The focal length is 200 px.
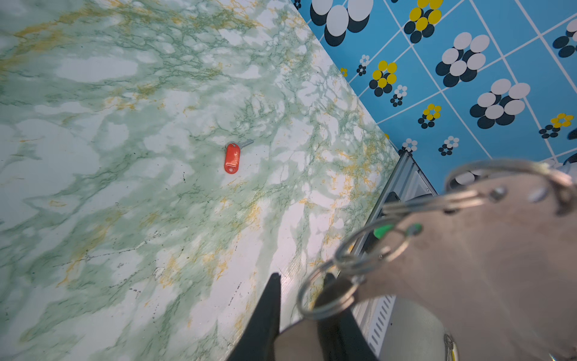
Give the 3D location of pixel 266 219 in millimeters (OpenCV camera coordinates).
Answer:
(-55, 78, 327)

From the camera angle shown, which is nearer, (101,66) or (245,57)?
(101,66)

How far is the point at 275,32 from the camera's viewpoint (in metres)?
0.527

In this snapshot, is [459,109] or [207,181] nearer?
[207,181]

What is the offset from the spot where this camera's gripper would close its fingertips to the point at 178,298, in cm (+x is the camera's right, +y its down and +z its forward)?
(-14.0, 9.1, 13.9)

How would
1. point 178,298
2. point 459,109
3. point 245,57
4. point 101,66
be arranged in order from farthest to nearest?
point 459,109 > point 245,57 > point 101,66 > point 178,298

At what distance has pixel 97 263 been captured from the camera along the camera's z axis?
0.682ft

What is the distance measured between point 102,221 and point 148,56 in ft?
0.783

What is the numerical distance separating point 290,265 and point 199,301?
13.2 centimetres

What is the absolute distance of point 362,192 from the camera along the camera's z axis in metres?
0.484

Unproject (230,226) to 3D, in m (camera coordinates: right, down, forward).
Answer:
(-0.102, 0.079, 0.292)

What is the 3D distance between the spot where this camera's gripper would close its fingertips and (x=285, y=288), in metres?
0.242

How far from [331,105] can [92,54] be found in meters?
0.457

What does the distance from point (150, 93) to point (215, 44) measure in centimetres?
17.1

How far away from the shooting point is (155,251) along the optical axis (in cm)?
23.7

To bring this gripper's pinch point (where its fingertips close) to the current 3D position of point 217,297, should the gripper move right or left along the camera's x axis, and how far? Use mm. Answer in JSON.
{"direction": "left", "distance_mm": 104}

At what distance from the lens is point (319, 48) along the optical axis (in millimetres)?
621

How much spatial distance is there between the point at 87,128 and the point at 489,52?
0.780 meters

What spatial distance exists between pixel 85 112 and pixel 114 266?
0.177 metres

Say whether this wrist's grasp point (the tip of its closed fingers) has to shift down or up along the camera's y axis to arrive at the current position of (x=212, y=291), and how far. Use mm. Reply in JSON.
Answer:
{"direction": "down", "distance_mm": 94}

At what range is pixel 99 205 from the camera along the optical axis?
0.224 metres

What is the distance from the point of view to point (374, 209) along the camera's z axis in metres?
0.490

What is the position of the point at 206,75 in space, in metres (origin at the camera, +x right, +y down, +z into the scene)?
(-0.171, -0.154, 0.362)

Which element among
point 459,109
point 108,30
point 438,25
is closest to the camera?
point 108,30

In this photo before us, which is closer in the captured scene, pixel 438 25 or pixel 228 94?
pixel 228 94

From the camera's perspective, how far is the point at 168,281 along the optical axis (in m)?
0.233

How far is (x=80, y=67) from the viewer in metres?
0.261
